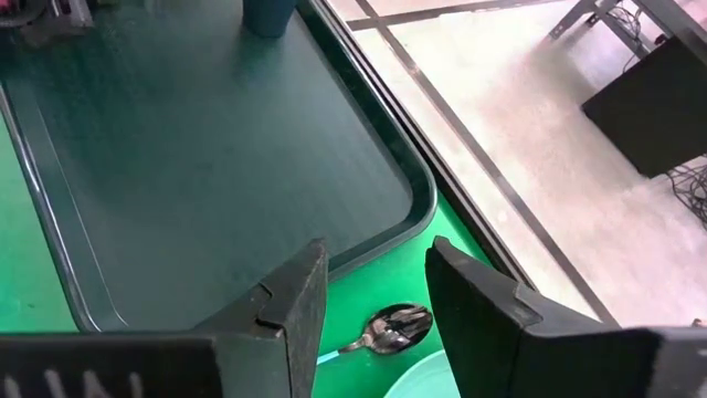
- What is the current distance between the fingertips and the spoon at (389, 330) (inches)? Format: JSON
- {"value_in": 9.6}
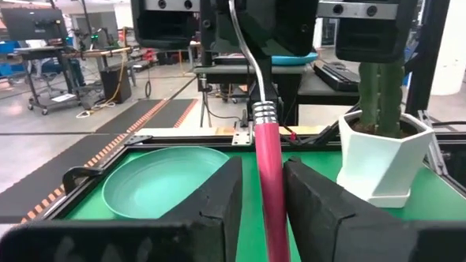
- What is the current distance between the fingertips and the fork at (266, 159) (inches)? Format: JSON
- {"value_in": 0.4}
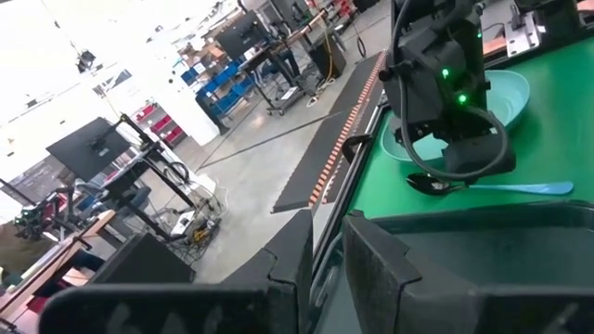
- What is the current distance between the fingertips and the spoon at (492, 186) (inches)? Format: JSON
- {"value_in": 15.4}
